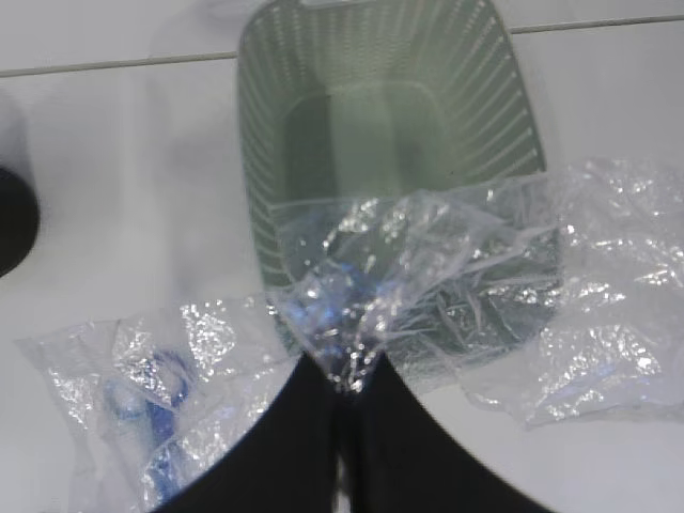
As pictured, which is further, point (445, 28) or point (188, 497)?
point (445, 28)

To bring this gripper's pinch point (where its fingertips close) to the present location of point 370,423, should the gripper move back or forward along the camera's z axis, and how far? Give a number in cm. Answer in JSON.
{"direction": "back", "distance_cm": 4.1}

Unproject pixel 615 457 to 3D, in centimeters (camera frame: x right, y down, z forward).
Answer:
(17.5, 14.3, 34.2)

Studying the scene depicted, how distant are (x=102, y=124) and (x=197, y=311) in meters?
0.146

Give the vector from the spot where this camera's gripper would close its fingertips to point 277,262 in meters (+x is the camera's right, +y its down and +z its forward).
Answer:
(-0.035, -0.012, 0.164)

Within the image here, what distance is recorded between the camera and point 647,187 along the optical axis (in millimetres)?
364

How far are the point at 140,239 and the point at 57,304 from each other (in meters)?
0.066

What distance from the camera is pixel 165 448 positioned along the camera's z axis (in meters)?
0.331

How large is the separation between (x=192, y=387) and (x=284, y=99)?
0.661 feet

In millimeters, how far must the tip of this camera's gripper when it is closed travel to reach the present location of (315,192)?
247

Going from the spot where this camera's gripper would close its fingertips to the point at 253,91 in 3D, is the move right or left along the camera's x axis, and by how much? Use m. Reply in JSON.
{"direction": "left", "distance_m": 0.055}

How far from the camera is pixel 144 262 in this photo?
0.351 m

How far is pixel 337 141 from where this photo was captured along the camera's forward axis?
369mm

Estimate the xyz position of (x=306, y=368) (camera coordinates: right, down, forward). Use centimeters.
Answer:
(-0.7, 2.4, 9.8)

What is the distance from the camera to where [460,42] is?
33.7 cm

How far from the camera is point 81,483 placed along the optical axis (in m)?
0.328

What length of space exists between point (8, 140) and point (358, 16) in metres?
0.251

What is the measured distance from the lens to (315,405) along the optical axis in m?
0.085

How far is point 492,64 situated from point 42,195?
304mm

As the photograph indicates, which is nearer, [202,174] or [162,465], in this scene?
[162,465]

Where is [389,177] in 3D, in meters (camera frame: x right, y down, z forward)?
(0.031, -0.041, 0.365)

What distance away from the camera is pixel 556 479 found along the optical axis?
1.112ft

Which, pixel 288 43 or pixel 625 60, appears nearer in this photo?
pixel 288 43

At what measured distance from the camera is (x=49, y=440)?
1.086ft

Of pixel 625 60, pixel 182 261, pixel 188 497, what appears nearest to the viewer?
pixel 188 497

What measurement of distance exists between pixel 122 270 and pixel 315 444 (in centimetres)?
31.0

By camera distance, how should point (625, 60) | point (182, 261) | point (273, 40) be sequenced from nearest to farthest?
point (273, 40) → point (182, 261) → point (625, 60)
